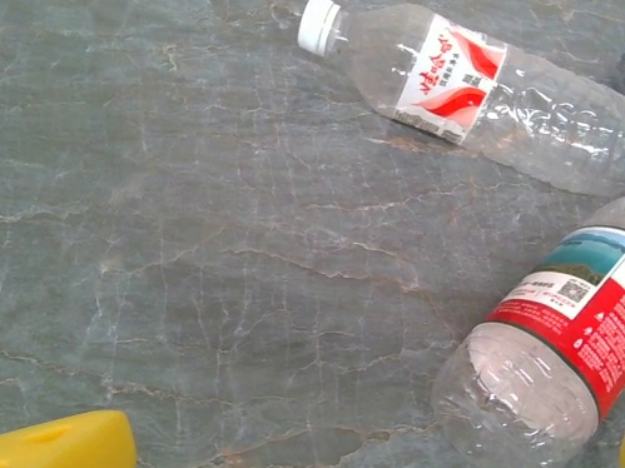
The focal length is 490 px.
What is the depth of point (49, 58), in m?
0.280
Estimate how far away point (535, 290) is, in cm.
22.6
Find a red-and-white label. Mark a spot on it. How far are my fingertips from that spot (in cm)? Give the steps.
Where the fingertips would meet: pixel (377, 437), depth ≈ 9.4 cm
Red-and-white label: pixel (454, 73), depth ≈ 27.9 cm
Forward = object depth - fingertip depth = 27.9 - 9.4 = 18.5 cm
Right of the fingertips ≈ 4.6 cm
Down from the fingertips ≈ -13.8 cm
Total distance = sqrt(forward^2 + right^2 + down^2) = sqrt(18.5^2 + 4.6^2 + (-13.8)^2) = 23.5 cm
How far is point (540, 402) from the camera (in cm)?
19.0
